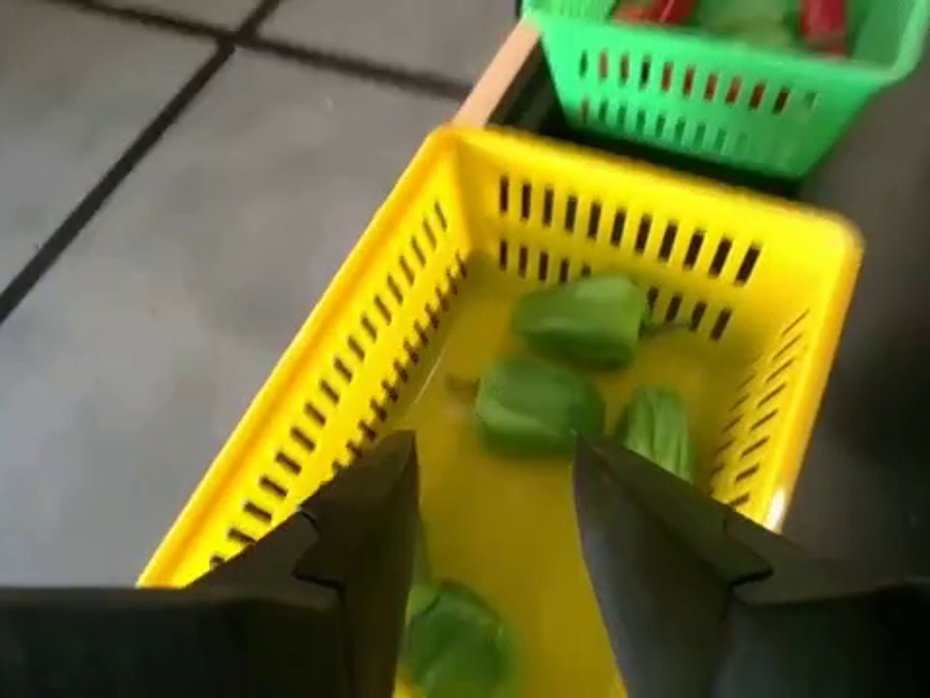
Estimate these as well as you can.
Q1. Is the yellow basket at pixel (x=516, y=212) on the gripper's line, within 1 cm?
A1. Nope

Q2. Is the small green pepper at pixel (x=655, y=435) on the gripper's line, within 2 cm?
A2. Nope

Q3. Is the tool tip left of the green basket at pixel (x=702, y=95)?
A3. Yep

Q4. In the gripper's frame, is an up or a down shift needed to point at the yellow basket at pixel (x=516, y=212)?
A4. up

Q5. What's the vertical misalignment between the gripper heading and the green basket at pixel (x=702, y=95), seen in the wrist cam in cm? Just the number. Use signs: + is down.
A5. -6.5

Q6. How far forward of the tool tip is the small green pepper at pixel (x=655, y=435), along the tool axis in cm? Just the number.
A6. 4.9

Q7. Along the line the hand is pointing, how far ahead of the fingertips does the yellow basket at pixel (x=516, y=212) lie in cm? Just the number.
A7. 9.0

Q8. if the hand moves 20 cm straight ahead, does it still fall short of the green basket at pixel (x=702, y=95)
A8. Nope

